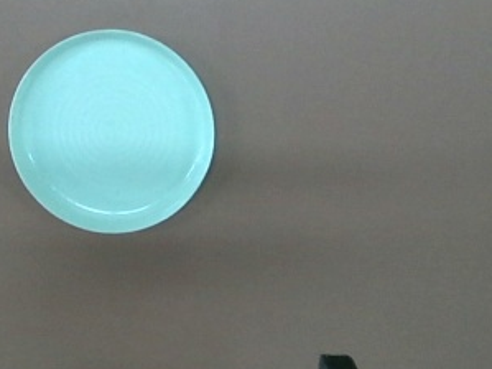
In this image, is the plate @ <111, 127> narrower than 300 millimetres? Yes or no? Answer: yes
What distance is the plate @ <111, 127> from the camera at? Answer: 23.2 inches
